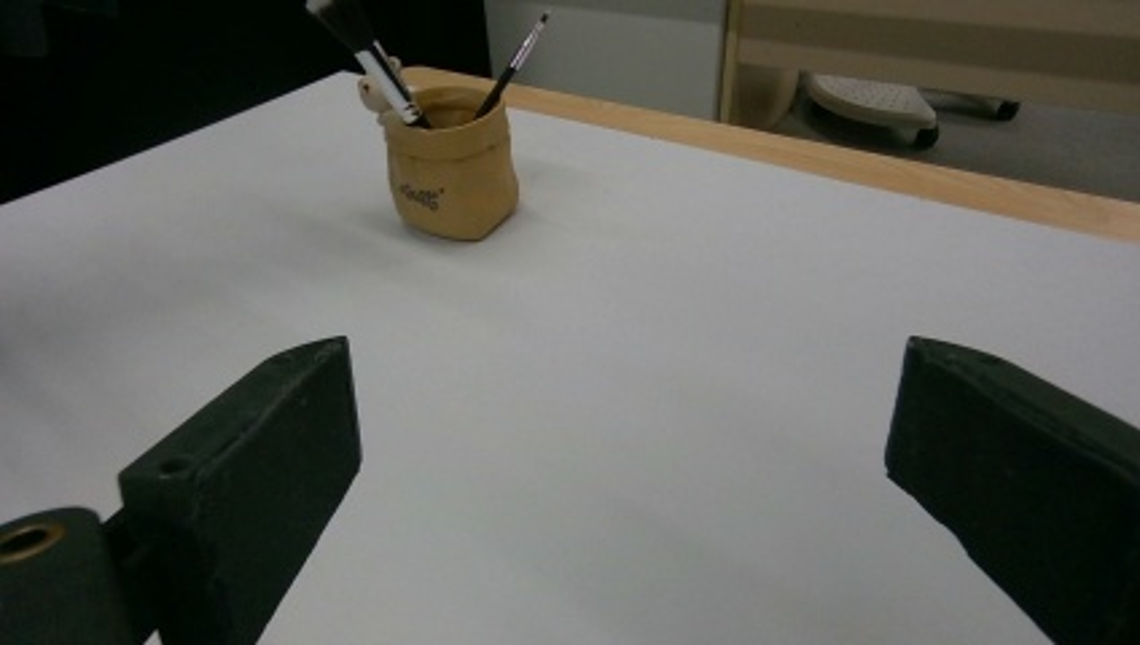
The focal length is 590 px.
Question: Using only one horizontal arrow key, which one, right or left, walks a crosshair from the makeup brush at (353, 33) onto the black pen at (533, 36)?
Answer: right

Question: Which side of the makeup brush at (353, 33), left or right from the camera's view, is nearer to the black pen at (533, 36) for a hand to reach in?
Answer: right

